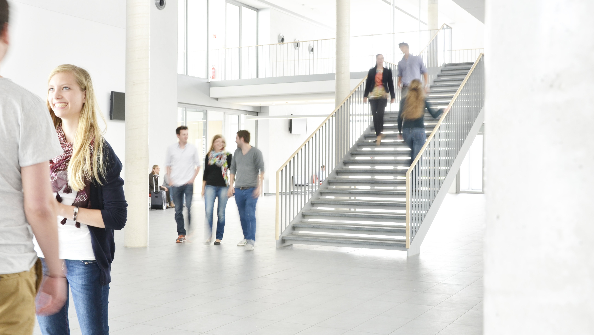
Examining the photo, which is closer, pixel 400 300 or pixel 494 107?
pixel 494 107

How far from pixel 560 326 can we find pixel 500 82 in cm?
32

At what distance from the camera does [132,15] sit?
858 cm

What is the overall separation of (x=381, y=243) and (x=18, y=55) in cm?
871

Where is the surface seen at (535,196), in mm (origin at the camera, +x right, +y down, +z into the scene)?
(302, 37, 742)

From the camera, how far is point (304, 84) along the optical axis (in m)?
18.1

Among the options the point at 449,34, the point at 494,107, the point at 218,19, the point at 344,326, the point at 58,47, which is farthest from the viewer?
the point at 218,19

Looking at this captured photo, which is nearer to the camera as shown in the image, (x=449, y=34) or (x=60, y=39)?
(x=60, y=39)

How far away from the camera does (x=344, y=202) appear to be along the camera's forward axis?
30.1 ft

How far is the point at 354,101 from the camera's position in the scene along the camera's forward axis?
11.3 meters

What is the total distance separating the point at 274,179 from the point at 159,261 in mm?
16794

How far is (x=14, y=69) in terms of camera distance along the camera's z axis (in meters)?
11.8

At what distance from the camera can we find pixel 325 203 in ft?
30.7

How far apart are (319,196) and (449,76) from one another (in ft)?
21.0

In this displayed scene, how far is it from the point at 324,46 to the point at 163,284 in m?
21.2

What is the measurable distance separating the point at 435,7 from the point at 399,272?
14907 millimetres

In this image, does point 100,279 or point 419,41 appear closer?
point 100,279

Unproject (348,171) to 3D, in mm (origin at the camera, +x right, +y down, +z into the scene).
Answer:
(915, 75, 10228)

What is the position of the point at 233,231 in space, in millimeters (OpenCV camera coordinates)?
(-1144, 1149, 10328)

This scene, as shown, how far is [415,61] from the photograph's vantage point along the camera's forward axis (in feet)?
34.4

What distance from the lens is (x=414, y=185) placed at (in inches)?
317

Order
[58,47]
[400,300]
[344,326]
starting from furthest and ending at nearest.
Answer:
1. [58,47]
2. [400,300]
3. [344,326]

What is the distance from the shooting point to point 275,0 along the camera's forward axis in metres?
22.2
